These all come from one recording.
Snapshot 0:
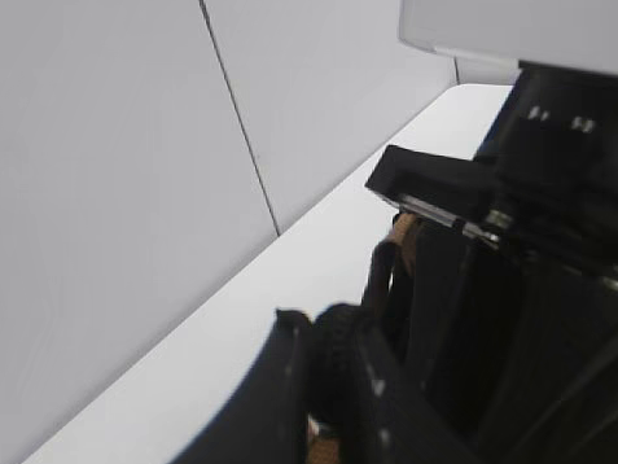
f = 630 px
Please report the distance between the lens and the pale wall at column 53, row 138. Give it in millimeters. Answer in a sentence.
Along the camera's viewing axis, the pale wall at column 53, row 138 is 527 millimeters out.
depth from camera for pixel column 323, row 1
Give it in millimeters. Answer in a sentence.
The camera is separated from pixel column 323, row 1 by 733 millimeters.
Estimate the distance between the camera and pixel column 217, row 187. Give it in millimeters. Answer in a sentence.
The distance between the lens and pixel column 217, row 187 is 669 millimeters.
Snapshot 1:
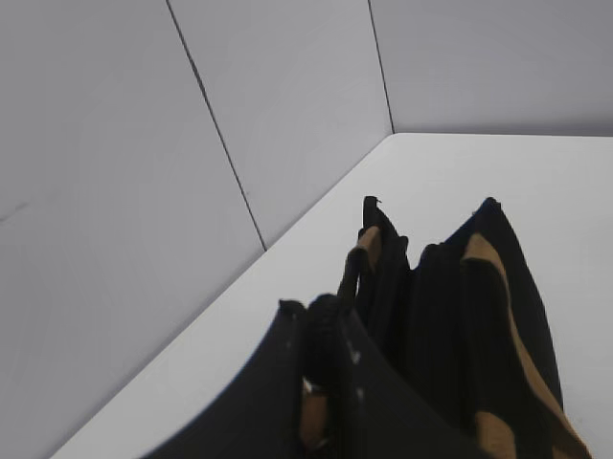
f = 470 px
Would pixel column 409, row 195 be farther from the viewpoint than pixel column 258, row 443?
yes
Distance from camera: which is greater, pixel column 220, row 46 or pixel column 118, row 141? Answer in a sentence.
For pixel column 220, row 46 versus pixel column 118, row 141, the deeper object is pixel column 220, row 46.
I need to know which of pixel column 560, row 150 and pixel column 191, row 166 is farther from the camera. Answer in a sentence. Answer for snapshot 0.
Between pixel column 191, row 166 and pixel column 560, row 150, the one that lies farther from the camera is pixel column 191, row 166.
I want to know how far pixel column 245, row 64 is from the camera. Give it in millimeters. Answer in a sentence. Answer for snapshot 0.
The estimated depth of pixel column 245, row 64 from the camera is 666 millimeters.
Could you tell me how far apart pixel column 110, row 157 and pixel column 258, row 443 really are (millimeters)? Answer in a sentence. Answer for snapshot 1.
Pixel column 110, row 157 and pixel column 258, row 443 sit about 532 millimeters from each other.
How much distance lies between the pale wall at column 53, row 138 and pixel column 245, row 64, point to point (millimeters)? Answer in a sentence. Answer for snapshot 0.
The direct distance between the pale wall at column 53, row 138 and pixel column 245, row 64 works out to 223 millimeters.
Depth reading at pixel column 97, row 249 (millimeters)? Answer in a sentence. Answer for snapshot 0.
Looking through the camera, pixel column 97, row 249 is about 579 millimeters away.
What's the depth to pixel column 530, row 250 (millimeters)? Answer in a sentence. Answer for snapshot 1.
From the look of it, pixel column 530, row 250 is 549 millimeters from the camera.
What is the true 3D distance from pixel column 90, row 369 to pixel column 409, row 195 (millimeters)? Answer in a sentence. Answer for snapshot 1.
The real-world distance between pixel column 90, row 369 and pixel column 409, row 195 is approximately 500 millimeters.
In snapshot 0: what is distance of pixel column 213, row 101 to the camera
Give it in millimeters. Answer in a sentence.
The range from the camera to pixel column 213, row 101 is 644 millimeters.
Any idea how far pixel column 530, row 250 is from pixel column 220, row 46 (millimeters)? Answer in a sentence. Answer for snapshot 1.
The real-world distance between pixel column 530, row 250 and pixel column 220, row 46 is approximately 472 millimeters.
